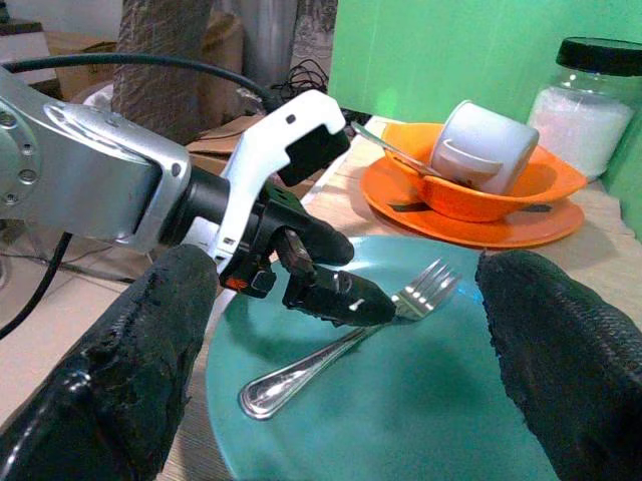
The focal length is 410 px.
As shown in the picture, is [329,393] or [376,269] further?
[376,269]

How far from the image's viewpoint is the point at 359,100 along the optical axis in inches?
26.87

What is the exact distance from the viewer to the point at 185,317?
0.266 feet

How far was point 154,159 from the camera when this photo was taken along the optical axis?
0.601 ft

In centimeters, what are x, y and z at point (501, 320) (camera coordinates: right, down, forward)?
(4.1, 1.9, 9.1)

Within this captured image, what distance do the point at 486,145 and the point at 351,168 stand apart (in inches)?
6.46

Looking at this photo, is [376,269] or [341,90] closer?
[376,269]

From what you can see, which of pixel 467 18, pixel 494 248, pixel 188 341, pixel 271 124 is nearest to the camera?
pixel 188 341

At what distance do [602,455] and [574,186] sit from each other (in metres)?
0.348

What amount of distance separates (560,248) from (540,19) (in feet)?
1.117

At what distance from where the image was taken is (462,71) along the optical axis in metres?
0.592

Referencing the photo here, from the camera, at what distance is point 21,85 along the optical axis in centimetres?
16.4

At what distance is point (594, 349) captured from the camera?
2.45 inches

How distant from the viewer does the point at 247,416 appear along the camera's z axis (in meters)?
0.191

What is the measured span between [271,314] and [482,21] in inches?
20.78

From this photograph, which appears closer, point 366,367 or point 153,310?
point 153,310

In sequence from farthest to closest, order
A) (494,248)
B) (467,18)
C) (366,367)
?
(467,18)
(494,248)
(366,367)

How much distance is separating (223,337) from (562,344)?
0.182 metres

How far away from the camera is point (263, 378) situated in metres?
0.211

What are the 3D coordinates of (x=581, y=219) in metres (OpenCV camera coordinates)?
(0.254, -0.015, 0.388)

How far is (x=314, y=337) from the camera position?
9.86 inches

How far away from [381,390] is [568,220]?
0.919 ft

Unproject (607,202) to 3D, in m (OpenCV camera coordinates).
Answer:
(0.325, -0.036, 0.452)
